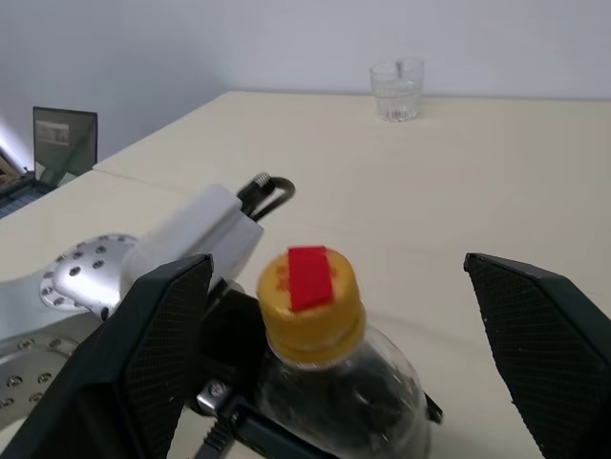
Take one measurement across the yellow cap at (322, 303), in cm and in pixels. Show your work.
Physical span ≈ 2.8 cm
Edge pixels: (263, 319), (358, 295)
Span in pixels = √((358 - 263)² + (319 - 295)²) = 98 px
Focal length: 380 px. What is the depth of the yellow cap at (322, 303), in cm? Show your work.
Depth = focal length × physical span / span in pixels = 380 × 2.8 / 98 = 10.9 cm
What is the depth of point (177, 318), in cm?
7.7
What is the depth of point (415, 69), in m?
0.570
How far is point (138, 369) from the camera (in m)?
0.062
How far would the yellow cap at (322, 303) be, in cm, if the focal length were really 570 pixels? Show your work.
Depth = focal length × physical span / span in pixels = 570 × 2.8 / 98 = 16.3 cm
